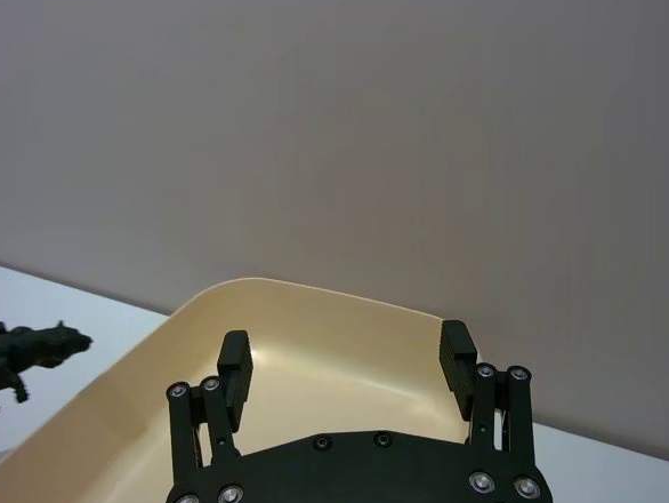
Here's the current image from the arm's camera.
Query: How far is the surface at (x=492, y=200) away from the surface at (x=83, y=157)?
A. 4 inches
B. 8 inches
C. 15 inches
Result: C
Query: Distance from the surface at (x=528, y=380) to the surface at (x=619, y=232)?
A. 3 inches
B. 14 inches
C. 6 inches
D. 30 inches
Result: C
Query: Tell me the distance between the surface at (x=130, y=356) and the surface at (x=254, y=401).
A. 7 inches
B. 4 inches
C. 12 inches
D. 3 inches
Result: B
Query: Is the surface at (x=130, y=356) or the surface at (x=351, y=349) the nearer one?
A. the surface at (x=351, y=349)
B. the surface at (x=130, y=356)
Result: B
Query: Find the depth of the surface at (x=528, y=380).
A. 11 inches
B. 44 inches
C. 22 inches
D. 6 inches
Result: D
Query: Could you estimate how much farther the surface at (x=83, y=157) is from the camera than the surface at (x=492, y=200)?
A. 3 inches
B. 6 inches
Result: B
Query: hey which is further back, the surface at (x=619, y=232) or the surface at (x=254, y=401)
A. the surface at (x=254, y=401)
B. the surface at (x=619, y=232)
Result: A
